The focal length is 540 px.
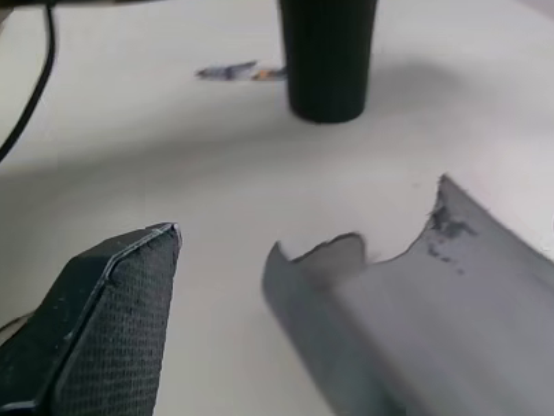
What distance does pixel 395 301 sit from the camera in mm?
254

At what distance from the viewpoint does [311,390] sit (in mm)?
224

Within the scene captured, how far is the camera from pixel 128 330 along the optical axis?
3.04 inches

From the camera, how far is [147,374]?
0.275ft

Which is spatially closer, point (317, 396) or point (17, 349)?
point (17, 349)

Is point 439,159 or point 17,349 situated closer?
point 17,349

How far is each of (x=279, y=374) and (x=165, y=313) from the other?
14.6cm

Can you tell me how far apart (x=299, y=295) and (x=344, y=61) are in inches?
8.01

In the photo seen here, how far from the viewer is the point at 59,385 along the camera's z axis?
6.0 centimetres

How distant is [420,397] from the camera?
210 millimetres

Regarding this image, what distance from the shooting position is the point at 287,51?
0.39 m

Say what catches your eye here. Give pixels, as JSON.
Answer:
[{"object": "cup", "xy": [327, 22]}]

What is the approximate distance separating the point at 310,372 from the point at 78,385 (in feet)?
0.58

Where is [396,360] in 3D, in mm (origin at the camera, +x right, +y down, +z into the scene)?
(51, 64, 225)

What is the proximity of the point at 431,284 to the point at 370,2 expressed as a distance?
0.671ft

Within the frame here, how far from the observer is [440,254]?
27.7cm

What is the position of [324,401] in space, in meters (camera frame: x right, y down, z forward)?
(0.020, 0.078, 0.220)
